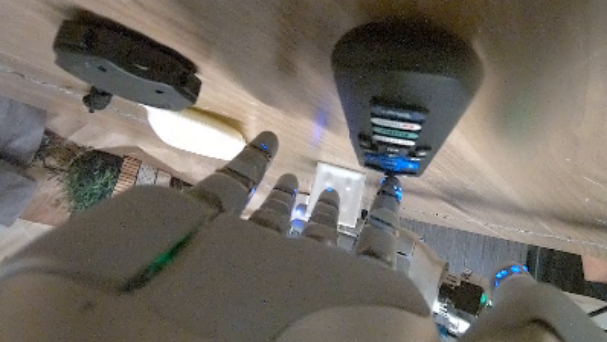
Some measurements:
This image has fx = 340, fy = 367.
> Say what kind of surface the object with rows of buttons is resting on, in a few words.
on a wooden surface
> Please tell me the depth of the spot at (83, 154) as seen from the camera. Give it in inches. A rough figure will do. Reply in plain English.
The camera is 24 in from the spot at (83, 154).
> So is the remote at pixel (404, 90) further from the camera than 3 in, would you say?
Yes
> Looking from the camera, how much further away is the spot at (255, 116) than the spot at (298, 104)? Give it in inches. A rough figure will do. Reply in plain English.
By about 2 in.
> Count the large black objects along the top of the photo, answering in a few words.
two black objects
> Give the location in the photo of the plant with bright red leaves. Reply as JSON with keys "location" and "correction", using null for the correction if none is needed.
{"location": "left side", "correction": "The plant's leaves are green, not bright red."}
